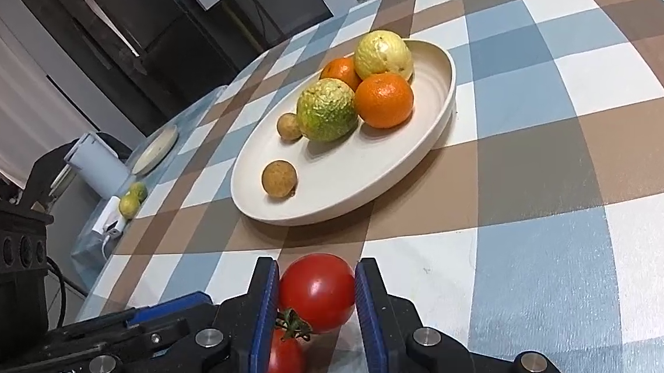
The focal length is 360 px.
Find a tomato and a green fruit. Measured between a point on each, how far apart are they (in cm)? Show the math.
Tomato: at (316, 285), depth ~ 12.0 cm
Green fruit: at (326, 112), depth ~ 25.9 cm
Offset in the image plane ~ 8.7 cm
Depth offset = 25.9 - 12.0 = 13.9 cm
Total distance = sqrt(offset in the image plane**2 + depth offset**2) = sqrt(8.7**2 + 13.9**2) = 16.4 cm
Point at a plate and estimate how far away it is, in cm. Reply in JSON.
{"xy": [342, 175], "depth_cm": 25.4}
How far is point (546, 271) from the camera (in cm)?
12.7
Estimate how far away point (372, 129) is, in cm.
27.2
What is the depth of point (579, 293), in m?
0.111
